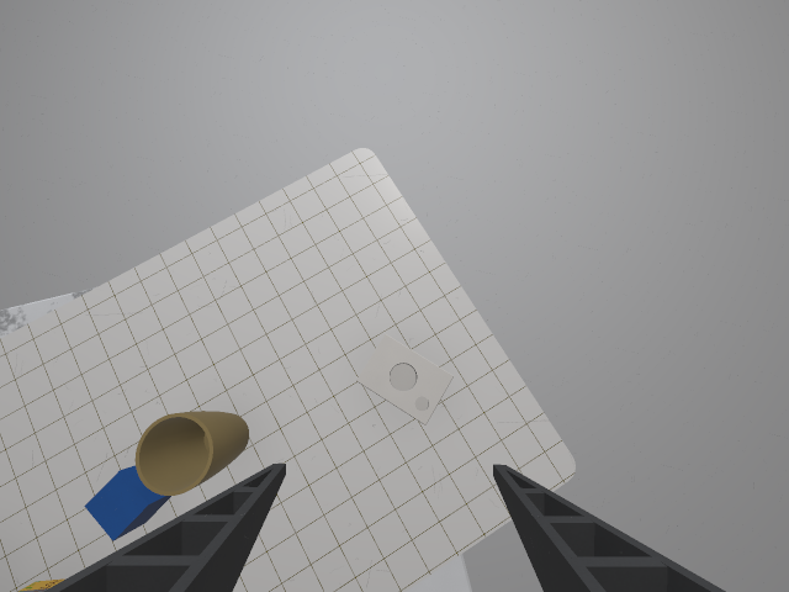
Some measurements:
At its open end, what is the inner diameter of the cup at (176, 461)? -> 46 millimetres
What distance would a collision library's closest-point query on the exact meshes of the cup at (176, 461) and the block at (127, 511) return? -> 34 millimetres
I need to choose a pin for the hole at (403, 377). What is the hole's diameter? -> 23 millimetres
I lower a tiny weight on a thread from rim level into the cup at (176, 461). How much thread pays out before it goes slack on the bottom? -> 75 millimetres
